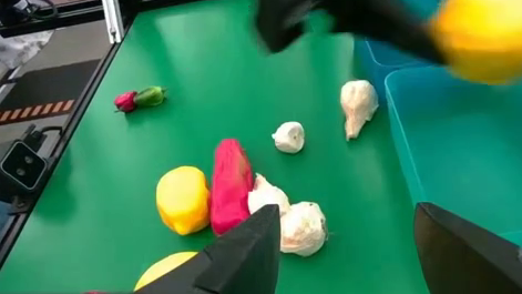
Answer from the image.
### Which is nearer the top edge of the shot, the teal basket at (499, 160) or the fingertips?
The teal basket at (499, 160).

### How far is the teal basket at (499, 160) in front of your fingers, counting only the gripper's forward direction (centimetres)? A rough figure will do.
Roughly 22 centimetres.

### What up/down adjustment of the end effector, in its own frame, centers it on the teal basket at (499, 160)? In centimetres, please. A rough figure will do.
6 centimetres down.

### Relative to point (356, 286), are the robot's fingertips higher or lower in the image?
Higher.

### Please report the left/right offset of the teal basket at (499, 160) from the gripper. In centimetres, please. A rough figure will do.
17 centimetres right.

